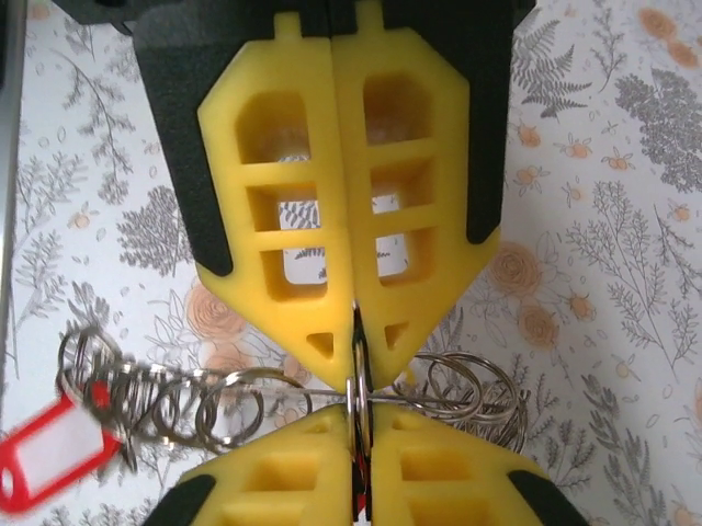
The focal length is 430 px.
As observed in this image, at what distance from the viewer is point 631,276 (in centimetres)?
31.0

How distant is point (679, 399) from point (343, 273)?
1.041ft

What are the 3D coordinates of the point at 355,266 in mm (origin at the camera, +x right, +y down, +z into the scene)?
(0, 1, 72)

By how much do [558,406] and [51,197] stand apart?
0.341m

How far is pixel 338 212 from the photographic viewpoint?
68 mm

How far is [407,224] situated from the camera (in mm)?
70

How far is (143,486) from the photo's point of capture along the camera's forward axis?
21.7 cm

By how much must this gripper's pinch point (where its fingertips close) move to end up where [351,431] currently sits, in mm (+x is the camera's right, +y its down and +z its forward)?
(-2, -6, -18)

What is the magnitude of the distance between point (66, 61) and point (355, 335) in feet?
1.087

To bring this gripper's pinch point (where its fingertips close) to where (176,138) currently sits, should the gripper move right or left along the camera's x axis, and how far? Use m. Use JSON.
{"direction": "left", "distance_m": 0.027}

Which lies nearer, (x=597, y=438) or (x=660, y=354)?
(x=597, y=438)

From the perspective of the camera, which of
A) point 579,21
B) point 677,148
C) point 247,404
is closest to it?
point 247,404

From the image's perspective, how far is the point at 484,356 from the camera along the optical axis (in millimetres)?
271

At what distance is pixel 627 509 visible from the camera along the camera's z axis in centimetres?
25.3

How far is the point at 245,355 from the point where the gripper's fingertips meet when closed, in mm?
168

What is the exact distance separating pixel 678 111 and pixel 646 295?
0.627ft

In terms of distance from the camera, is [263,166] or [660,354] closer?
[263,166]

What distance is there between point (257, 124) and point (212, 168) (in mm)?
11

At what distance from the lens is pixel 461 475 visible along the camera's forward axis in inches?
2.68

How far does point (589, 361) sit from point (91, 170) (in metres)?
0.346

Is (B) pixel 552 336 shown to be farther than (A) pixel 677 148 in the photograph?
No

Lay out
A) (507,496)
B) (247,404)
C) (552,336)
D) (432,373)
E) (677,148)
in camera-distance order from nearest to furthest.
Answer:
(507,496), (247,404), (432,373), (552,336), (677,148)

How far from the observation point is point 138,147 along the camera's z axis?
11.04 inches

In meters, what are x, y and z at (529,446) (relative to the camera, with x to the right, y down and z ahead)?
(0.105, 0.111, 0.256)

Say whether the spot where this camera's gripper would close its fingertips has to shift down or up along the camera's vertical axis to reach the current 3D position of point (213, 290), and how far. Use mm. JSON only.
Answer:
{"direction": "up", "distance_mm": 31}

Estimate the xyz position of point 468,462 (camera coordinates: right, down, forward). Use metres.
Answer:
(0.018, 0.031, 0.066)

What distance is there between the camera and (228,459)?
0.067m
